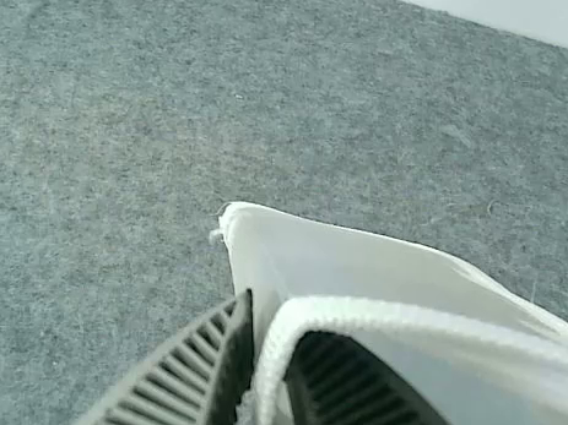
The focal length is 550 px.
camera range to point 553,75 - 21.4 in
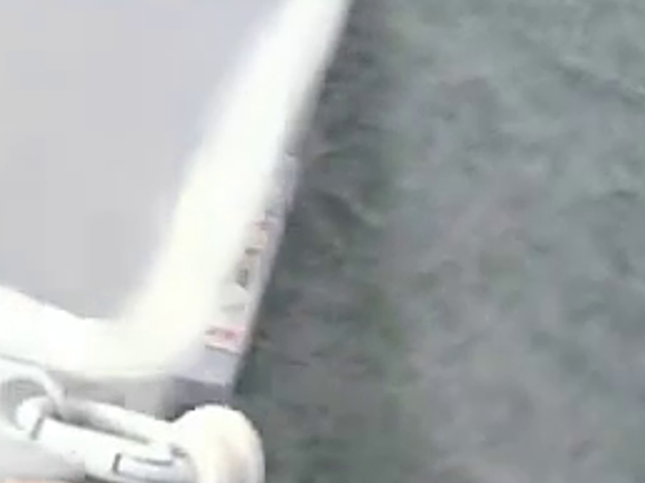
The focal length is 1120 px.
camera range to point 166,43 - 11.6 in
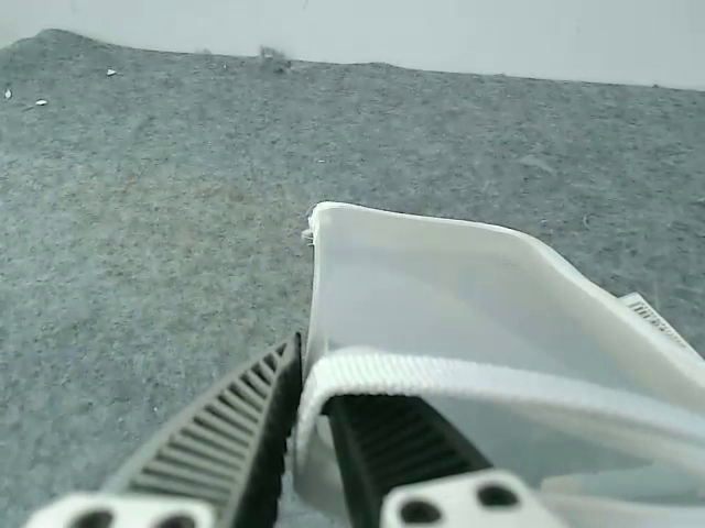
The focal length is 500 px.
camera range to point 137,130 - 19.1 in
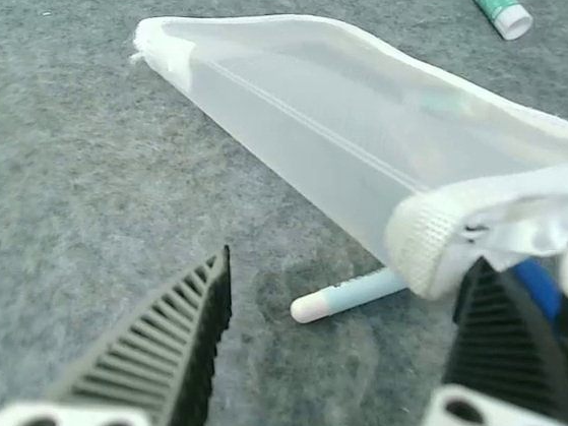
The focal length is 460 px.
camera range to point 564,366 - 3.3 in
